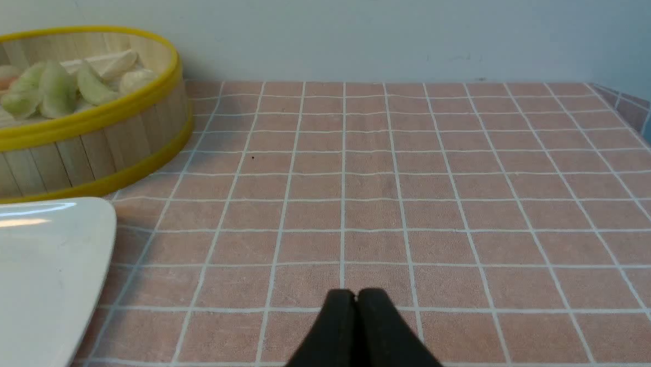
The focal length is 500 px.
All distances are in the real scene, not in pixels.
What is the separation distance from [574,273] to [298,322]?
0.615ft

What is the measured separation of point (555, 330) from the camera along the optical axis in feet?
0.964

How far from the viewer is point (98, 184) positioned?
1.376ft

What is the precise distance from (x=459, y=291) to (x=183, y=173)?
26.1 centimetres

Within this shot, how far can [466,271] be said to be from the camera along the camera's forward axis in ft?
1.105

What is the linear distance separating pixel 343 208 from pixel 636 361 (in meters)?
0.219

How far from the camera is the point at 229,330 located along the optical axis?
0.994ft

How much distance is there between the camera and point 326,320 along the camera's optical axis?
0.097 m

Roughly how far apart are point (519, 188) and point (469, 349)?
0.589 ft

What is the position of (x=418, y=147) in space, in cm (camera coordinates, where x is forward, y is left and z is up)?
(47.8, -9.0, 3.4)

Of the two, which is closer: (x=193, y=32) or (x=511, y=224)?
(x=511, y=224)

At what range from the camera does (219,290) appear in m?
0.330

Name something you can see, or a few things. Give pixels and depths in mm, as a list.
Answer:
- plate [27,265]: 349 mm

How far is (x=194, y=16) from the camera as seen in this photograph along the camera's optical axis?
57.9 cm

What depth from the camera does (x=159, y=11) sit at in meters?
0.579

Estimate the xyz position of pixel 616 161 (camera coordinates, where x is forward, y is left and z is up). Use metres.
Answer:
(0.448, -0.263, 0.020)

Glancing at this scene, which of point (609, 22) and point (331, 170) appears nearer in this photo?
point (331, 170)

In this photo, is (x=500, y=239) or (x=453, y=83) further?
(x=453, y=83)
